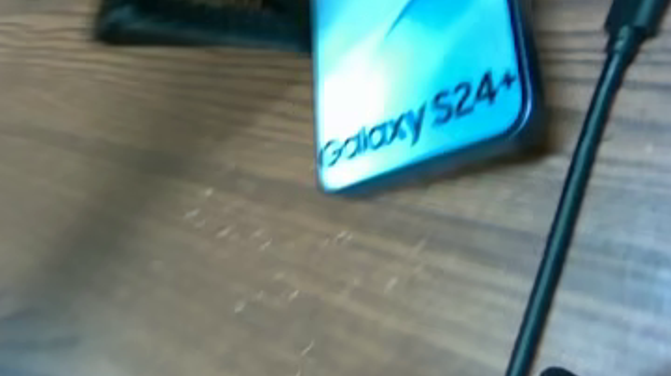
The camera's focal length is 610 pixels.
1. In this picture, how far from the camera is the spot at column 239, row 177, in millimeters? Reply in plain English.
The spot at column 239, row 177 lies at roughly 230 mm from the camera.
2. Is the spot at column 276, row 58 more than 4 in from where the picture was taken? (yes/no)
Yes.
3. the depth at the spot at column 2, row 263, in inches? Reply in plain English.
In this image, the depth of the spot at column 2, row 263 is roughly 12.7 in.
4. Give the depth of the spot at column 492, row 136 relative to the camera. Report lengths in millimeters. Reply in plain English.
The camera is separated from the spot at column 492, row 136 by 152 mm.
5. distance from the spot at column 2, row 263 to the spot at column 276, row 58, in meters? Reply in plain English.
The segment joining the spot at column 2, row 263 and the spot at column 276, row 58 has a length of 0.211 m.
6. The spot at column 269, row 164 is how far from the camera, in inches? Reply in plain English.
The distance from the camera to the spot at column 269, row 164 is 8.8 in.
